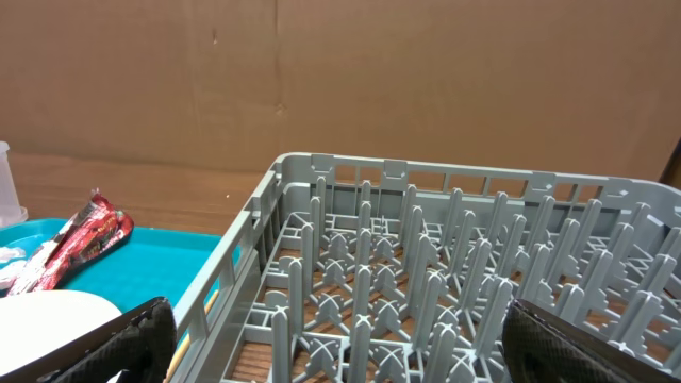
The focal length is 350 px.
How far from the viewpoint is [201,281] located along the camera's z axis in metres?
0.23

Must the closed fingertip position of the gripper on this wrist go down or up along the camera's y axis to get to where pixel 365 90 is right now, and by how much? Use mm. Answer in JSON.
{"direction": "up", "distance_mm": 196}

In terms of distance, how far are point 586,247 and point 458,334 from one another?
10.32 inches

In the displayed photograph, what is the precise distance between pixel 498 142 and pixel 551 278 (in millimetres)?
274

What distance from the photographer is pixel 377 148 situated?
60.0cm

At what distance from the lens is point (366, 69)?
0.55 meters

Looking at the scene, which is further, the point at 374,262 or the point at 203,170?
the point at 203,170

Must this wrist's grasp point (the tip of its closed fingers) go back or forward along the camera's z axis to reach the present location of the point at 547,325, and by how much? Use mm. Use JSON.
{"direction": "back", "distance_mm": 18}

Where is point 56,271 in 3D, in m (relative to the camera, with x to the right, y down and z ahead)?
(-0.274, 0.080, 0.335)

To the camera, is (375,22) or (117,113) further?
(117,113)

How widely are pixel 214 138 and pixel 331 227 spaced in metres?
0.30

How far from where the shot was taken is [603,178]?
425 mm

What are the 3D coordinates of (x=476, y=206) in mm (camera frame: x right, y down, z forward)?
(180, 22, 446)

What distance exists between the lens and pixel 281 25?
529 mm

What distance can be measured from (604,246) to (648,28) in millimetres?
322

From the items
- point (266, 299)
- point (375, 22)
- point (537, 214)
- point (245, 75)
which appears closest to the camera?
point (266, 299)

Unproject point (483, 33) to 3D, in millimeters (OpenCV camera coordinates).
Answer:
(217, -232, 509)

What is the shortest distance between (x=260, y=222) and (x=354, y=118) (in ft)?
0.99

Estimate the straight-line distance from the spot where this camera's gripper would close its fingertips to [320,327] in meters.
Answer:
0.23

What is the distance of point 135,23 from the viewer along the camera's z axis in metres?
0.55

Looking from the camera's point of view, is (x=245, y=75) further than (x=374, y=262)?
Yes

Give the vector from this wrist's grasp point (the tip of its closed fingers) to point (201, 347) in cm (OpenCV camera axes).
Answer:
(-8.8, 6.7, 12.8)

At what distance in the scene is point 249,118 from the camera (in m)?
0.60

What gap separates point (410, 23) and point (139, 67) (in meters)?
0.45

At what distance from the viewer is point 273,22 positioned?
52.9 cm

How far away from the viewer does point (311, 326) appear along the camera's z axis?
306 mm

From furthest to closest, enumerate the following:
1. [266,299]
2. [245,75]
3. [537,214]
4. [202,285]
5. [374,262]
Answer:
[245,75]
[537,214]
[374,262]
[266,299]
[202,285]
